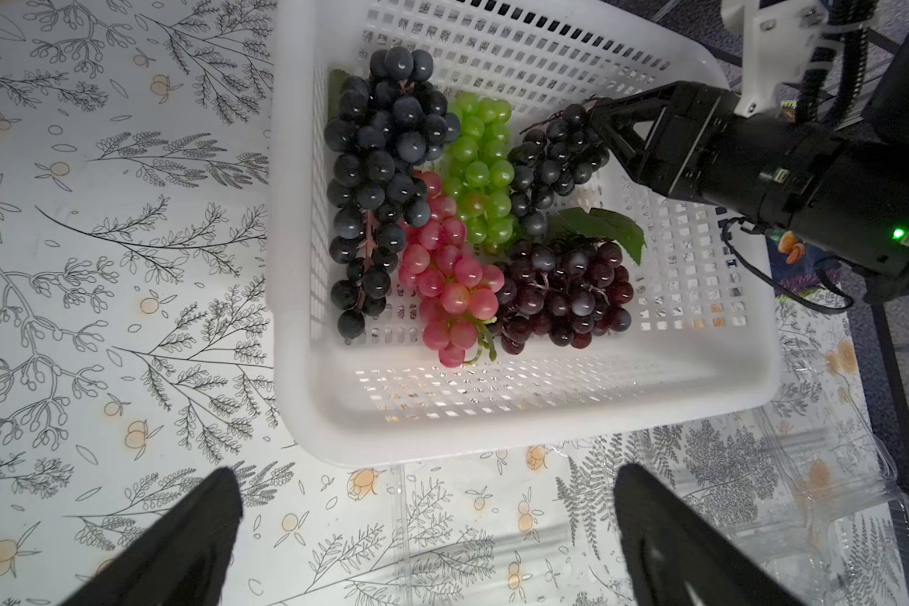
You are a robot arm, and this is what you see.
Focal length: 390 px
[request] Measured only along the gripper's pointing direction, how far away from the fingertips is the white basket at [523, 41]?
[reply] 26.1 cm
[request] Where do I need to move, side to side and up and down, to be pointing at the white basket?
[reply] right 7.4 cm; up 9.1 cm
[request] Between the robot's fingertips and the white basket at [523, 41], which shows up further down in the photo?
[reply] the robot's fingertips
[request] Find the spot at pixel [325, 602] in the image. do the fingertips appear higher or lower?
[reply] higher
